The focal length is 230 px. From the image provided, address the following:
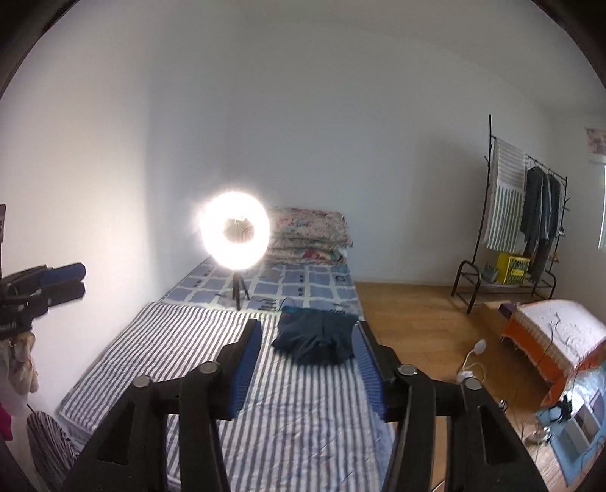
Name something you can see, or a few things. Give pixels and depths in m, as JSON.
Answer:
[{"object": "striped mattress", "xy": [303, 416], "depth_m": 0.515}]

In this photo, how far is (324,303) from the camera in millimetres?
1118

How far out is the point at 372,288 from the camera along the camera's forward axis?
203.8cm

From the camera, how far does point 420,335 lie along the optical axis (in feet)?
4.55

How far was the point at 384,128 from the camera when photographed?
165.8 centimetres

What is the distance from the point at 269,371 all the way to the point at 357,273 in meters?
1.59

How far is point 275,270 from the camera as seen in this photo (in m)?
1.47

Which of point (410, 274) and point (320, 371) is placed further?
point (410, 274)

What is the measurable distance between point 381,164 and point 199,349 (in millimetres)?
1843

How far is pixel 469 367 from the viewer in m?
1.03

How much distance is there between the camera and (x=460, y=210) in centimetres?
180.2

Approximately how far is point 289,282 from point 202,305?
51.4cm

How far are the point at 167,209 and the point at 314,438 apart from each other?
1.19 metres

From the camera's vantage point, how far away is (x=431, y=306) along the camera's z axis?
174.8 centimetres

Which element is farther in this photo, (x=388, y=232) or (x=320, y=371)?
(x=388, y=232)

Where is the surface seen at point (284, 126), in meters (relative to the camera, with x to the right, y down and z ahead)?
(-0.143, -1.105, 1.696)

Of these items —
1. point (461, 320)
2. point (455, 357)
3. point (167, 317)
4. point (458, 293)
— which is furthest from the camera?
point (458, 293)

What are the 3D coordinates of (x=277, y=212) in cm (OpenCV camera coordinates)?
(-18.2, -35.5, 170.2)
